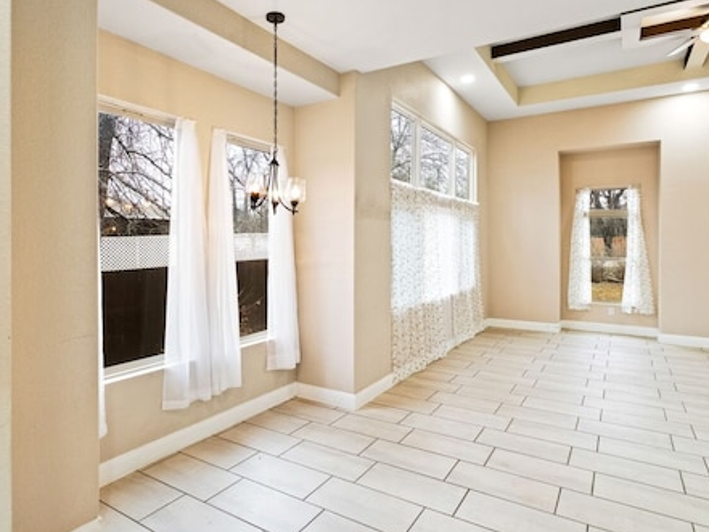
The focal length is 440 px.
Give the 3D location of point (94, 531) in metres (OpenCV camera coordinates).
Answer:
(-1.25, 1.26, 2.11)

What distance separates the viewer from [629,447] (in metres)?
3.30

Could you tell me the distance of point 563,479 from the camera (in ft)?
9.33

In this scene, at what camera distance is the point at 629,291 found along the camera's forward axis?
6959mm

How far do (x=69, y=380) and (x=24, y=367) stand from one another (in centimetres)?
21

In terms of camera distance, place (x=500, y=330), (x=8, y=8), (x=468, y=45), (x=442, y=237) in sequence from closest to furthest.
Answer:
(x=8, y=8)
(x=468, y=45)
(x=442, y=237)
(x=500, y=330)

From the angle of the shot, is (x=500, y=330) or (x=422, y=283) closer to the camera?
(x=422, y=283)

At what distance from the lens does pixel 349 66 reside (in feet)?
11.9

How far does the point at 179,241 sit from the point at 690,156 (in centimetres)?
676

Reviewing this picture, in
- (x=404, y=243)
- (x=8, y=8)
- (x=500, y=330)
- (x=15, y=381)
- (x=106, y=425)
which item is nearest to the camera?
(x=8, y=8)

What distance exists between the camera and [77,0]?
6.28 feet

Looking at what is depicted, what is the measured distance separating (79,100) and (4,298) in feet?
4.05

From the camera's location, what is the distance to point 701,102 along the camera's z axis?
605cm

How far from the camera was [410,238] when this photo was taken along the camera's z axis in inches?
188

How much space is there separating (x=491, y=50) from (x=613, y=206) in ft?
11.9

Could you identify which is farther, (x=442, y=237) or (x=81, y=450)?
(x=442, y=237)

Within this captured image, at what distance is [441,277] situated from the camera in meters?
5.51

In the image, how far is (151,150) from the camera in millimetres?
2813

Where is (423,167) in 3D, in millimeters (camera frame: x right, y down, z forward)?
(816, -1189, 5226)

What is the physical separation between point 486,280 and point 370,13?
17.9 feet

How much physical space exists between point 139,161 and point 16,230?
1122 mm

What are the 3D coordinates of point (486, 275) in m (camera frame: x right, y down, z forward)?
(2.18, 0.13, 7.49)
